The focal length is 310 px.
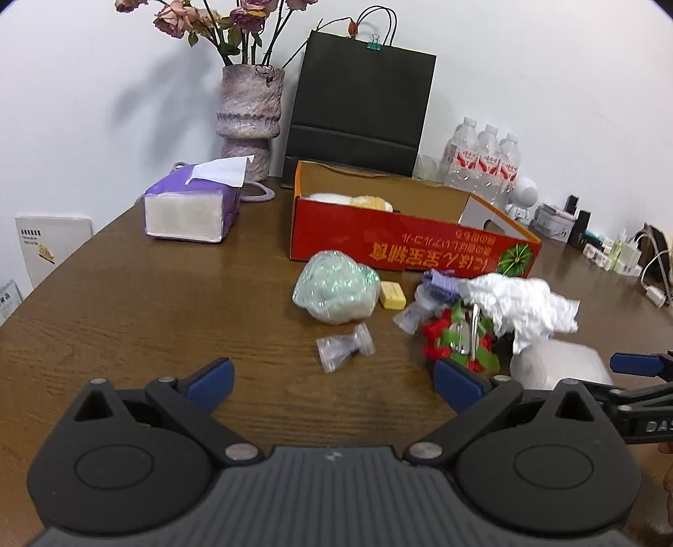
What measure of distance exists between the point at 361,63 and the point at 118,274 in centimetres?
54.0

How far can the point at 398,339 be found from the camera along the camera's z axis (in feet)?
0.847

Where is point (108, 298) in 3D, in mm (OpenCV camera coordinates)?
(-209, 14, 234)

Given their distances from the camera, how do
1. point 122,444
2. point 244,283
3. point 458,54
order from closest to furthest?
point 122,444, point 244,283, point 458,54

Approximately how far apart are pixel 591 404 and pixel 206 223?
364mm

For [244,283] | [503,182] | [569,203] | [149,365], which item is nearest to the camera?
[149,365]

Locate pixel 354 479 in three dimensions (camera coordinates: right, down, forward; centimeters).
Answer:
(0.4, 3.7, 5.1)

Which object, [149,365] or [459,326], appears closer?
[149,365]

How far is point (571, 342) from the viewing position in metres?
0.292

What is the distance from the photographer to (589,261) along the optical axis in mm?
629

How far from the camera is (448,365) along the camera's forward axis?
12.4 cm

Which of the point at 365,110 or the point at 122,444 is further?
the point at 365,110

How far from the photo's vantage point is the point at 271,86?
0.501 meters

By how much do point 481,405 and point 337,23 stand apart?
71.2 centimetres

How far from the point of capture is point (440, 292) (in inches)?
11.02

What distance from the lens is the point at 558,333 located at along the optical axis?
30.3cm

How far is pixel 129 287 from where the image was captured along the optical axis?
254 mm

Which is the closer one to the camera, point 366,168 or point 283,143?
point 366,168

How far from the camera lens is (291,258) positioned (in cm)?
34.2

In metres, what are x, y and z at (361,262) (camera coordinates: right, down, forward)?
(0.029, -0.023, 0.349)

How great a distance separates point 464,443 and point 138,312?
0.259m

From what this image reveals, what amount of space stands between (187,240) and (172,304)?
0.125 meters

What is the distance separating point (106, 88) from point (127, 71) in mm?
76
